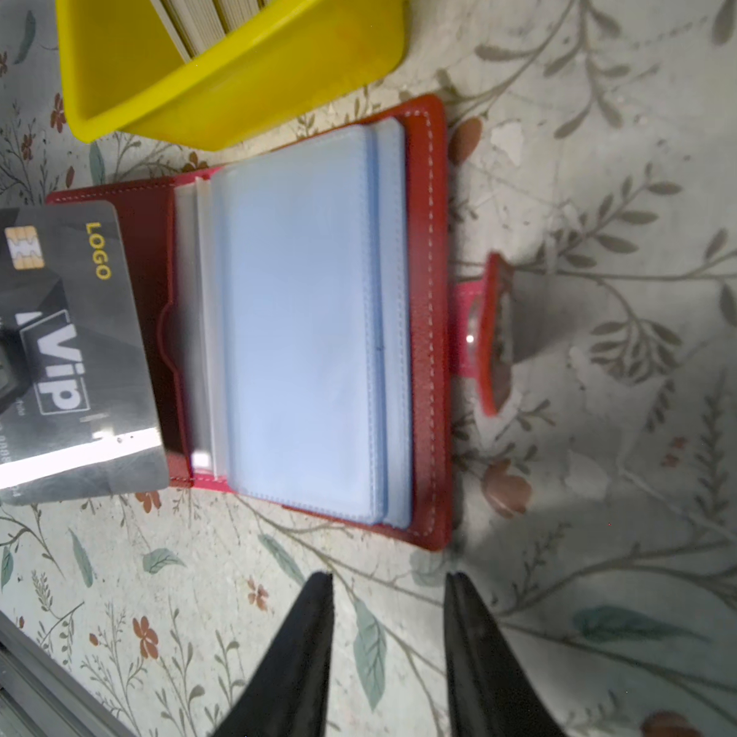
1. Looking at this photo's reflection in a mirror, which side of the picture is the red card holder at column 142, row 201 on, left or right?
right
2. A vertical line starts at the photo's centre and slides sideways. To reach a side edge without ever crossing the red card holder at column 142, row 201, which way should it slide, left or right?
right
